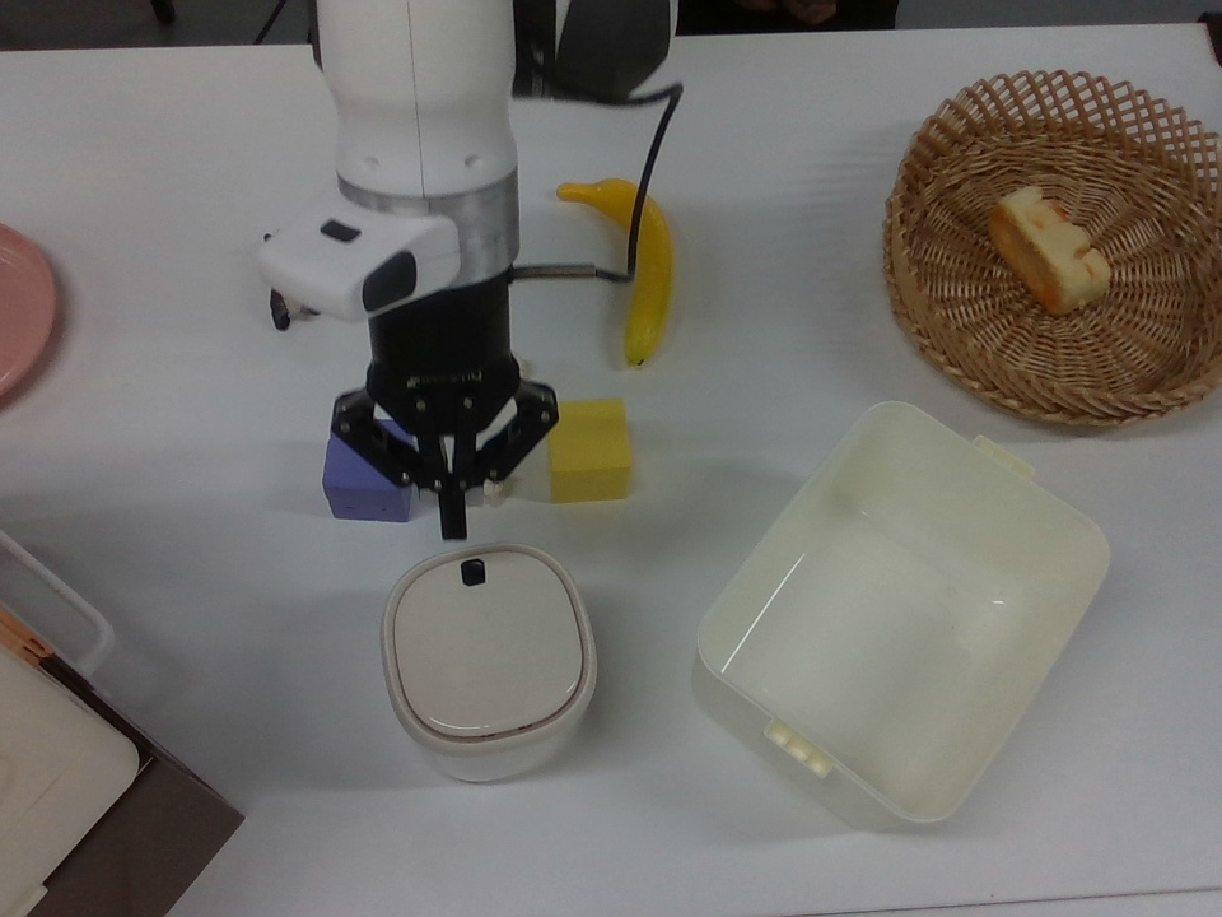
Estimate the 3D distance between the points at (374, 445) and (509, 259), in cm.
13.8
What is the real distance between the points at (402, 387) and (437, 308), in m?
0.07
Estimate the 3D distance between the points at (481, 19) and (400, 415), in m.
0.22
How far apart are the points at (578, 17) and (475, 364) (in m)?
0.18
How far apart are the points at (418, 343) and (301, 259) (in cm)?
7.8
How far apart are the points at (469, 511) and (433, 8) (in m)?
0.30
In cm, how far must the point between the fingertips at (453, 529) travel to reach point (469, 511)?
2.2
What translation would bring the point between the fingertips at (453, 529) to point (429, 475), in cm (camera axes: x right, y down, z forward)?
-1.0, -3.3, -4.1
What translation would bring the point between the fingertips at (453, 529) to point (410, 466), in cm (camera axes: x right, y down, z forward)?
-2.1, -3.8, -3.8
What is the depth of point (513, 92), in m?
0.59
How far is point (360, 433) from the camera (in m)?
0.62
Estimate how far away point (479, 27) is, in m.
0.48
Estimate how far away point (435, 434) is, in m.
0.62
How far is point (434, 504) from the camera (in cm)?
66.4
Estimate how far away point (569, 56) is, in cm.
56.4
